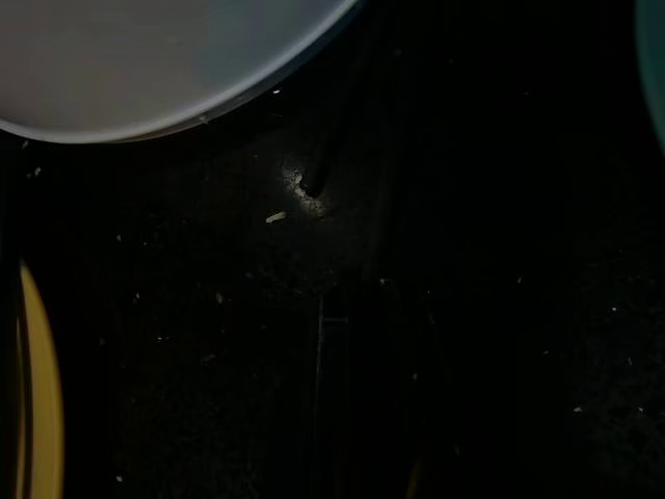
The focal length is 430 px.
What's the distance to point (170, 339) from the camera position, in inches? 4.9 in
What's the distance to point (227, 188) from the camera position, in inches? 4.9 in
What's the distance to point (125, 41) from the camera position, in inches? 4.6 in
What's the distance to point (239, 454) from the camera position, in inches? 4.5 in
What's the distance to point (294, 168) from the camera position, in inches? 4.7 in
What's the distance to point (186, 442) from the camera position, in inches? 4.7 in
